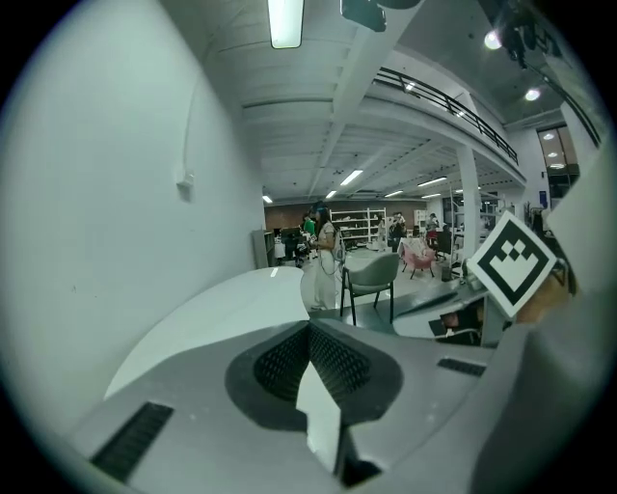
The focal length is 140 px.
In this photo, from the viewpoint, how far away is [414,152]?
2468 millimetres

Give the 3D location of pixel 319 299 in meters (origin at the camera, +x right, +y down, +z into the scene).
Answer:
(0.171, 0.673, 1.852)

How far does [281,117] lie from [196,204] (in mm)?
1535

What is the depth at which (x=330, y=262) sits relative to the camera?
1.815 metres

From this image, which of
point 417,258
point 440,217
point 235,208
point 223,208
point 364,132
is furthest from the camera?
point 440,217

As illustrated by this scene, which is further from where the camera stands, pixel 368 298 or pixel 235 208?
pixel 368 298

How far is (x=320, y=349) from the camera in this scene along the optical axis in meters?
0.083

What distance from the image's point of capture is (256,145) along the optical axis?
2018mm

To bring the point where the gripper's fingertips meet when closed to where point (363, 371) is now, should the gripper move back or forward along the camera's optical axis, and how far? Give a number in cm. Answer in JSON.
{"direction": "back", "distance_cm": 5.9}

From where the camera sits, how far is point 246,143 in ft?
4.971

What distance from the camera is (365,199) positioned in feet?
15.571

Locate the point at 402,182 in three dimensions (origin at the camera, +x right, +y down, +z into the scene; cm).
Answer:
(339.3, -232.8, 436.4)

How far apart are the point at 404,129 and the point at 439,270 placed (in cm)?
332.2

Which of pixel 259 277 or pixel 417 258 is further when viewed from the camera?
pixel 417 258

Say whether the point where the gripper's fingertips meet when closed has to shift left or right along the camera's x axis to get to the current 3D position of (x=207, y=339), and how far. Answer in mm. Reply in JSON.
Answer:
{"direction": "left", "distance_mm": 289}

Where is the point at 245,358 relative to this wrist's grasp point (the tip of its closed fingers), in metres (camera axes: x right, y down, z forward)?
(-0.035, -0.005, -0.057)

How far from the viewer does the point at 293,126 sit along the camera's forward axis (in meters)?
1.850

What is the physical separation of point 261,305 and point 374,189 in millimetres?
5402

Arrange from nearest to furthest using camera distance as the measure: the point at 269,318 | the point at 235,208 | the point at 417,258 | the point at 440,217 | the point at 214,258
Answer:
1. the point at 269,318
2. the point at 214,258
3. the point at 235,208
4. the point at 417,258
5. the point at 440,217

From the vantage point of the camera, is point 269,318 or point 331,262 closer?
point 269,318

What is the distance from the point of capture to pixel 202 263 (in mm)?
711

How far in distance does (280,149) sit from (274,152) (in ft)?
0.560

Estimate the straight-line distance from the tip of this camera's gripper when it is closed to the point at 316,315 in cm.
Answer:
169.6

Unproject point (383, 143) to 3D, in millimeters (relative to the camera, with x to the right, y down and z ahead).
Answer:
(1524, -2097, 2335)

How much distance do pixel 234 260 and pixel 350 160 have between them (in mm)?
3422

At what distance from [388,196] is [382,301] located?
4329mm

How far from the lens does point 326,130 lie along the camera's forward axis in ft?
6.530
